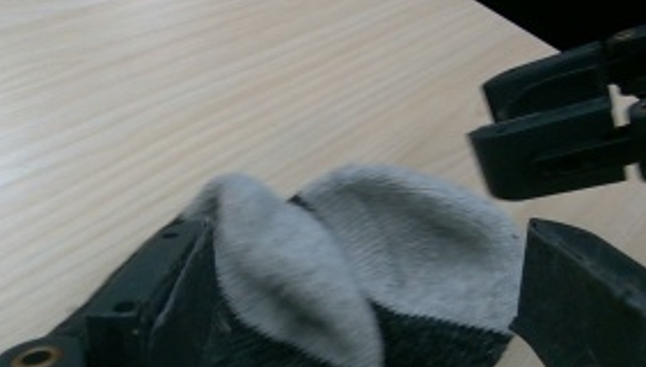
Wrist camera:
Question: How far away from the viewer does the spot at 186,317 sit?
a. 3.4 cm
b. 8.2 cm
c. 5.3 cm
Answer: b

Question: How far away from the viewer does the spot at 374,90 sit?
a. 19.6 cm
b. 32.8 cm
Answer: b

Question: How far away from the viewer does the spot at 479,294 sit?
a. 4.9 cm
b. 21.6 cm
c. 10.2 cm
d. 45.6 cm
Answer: b

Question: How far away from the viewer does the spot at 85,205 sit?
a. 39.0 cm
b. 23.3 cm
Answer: b

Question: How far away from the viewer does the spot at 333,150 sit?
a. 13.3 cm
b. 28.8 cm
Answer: b

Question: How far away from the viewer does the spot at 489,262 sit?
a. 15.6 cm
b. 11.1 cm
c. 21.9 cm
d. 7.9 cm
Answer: c

